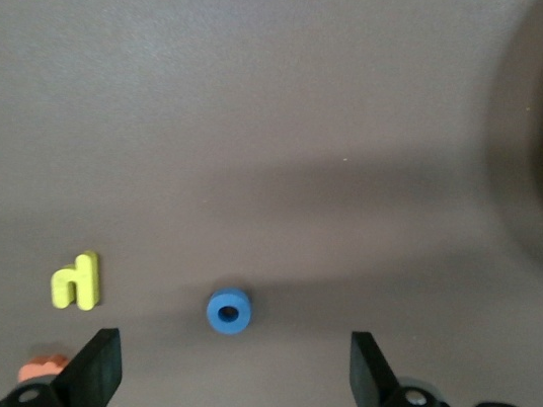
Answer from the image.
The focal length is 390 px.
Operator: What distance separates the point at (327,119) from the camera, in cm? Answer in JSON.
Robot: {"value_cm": 20.3}
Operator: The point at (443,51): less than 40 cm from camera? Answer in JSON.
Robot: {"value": true}
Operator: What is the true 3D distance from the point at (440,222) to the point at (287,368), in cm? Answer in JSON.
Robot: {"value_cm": 12.3}
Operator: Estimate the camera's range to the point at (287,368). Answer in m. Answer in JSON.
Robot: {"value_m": 0.236}
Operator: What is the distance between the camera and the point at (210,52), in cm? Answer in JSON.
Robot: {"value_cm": 19.7}
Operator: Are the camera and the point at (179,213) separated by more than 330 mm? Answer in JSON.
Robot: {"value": false}
